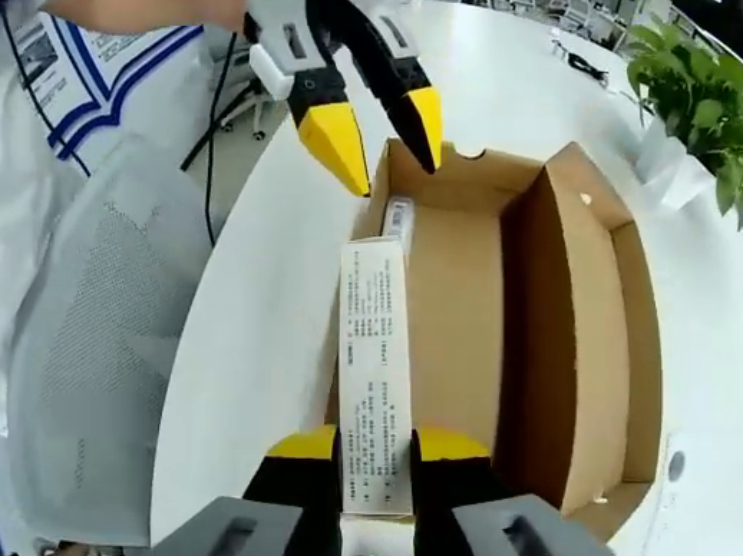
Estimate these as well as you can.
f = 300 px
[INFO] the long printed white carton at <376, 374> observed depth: 11.2 centimetres
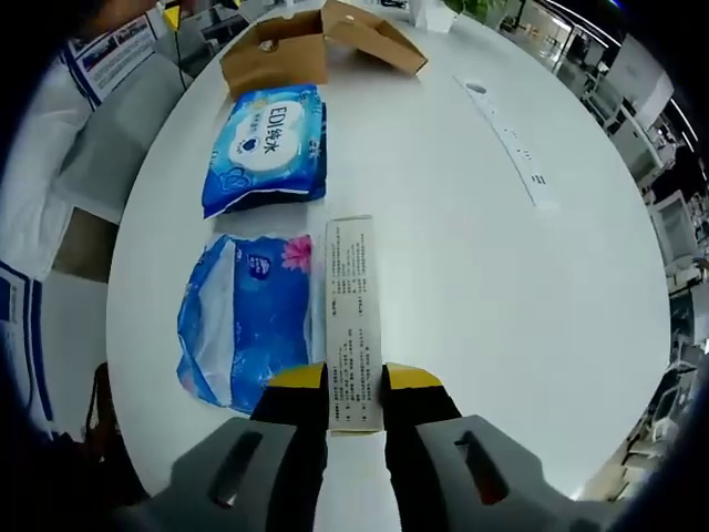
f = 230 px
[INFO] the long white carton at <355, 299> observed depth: 11.6 centimetres
